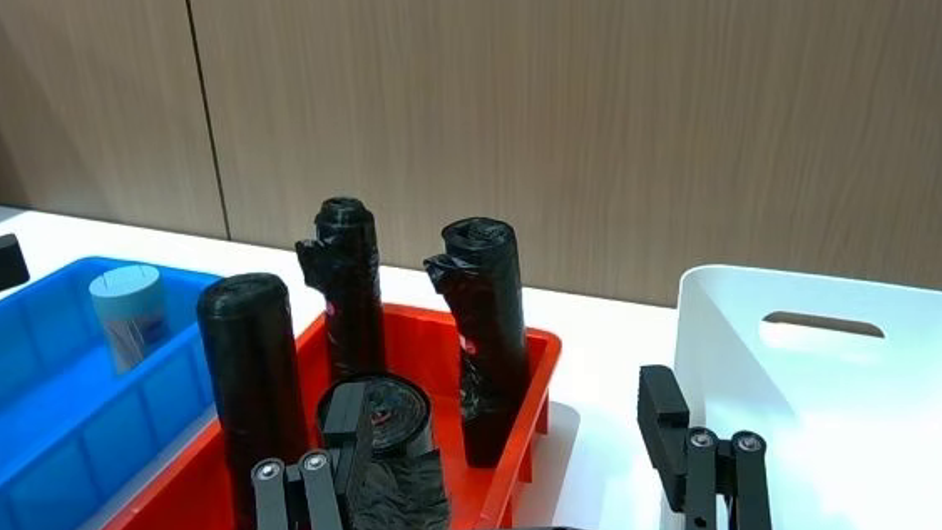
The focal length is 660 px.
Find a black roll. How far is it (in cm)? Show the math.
Location: (245, 313)
Edges: (218, 415), (301, 403)
Span in pixels = sqrt((301 - 218)^2 + (415 - 403)^2) = 84 px
True span ≈ 4.2 cm
Distance = focal length * true span / span in pixels = 660 * 4.2 / 84 = 33.0 cm
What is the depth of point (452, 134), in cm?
63.8
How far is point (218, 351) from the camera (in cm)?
33.1
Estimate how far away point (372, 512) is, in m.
0.239
